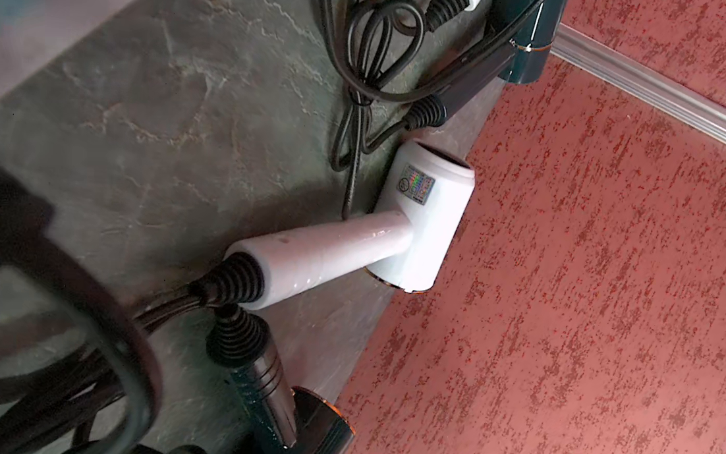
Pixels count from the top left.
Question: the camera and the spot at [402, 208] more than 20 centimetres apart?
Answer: Yes.

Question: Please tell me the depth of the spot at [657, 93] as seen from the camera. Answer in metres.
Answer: The camera is 0.648 metres from the spot at [657, 93].

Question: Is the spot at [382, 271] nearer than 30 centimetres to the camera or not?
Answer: No.

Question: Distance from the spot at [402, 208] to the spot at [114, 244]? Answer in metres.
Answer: Close to 0.220 metres.

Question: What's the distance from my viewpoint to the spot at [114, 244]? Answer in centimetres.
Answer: 18.4 centimetres from the camera.

